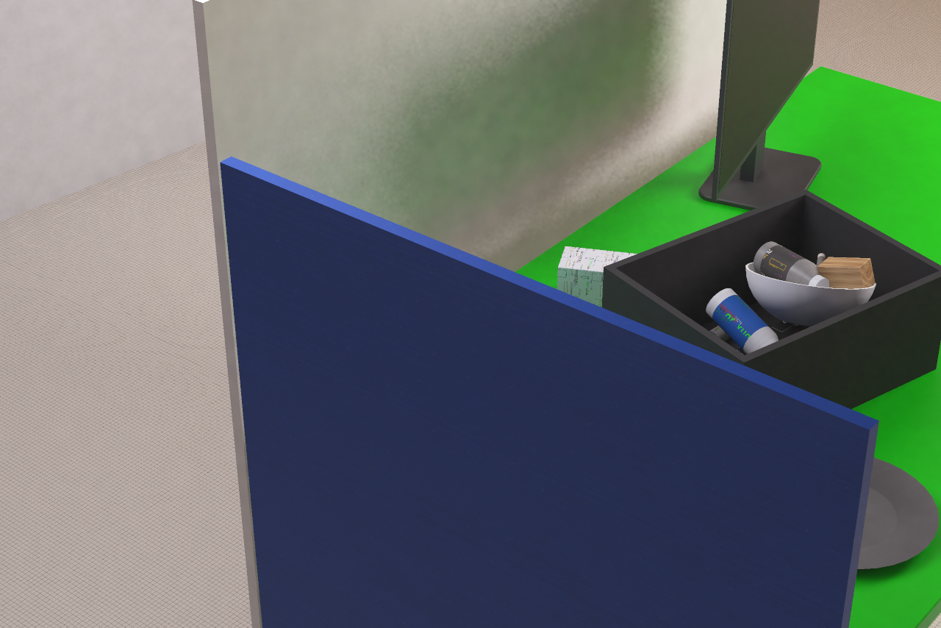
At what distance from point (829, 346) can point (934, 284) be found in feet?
0.674

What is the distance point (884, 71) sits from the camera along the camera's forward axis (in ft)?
18.708

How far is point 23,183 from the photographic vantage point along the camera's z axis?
492.5 centimetres

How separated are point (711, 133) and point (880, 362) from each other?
3.620 ft

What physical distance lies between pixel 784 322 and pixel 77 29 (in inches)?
110.18

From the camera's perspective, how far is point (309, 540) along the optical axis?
251.0cm

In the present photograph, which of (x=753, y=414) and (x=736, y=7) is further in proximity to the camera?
(x=736, y=7)

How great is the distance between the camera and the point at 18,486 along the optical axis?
3.935 meters

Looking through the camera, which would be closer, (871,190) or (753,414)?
(753,414)

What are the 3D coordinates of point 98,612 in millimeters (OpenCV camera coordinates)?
(-749, 599, 3592)

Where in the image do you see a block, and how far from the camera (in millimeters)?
[848, 272], 2578 millimeters

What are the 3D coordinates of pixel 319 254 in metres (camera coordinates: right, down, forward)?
(-0.188, -0.073, 2.218)

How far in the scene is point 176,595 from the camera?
3.634m

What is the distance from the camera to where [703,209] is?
306.8 centimetres

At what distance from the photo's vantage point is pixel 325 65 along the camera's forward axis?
2558mm

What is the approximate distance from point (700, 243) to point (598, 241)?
33.8cm

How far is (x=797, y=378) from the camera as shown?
96.95 inches

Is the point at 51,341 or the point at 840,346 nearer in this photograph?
the point at 840,346
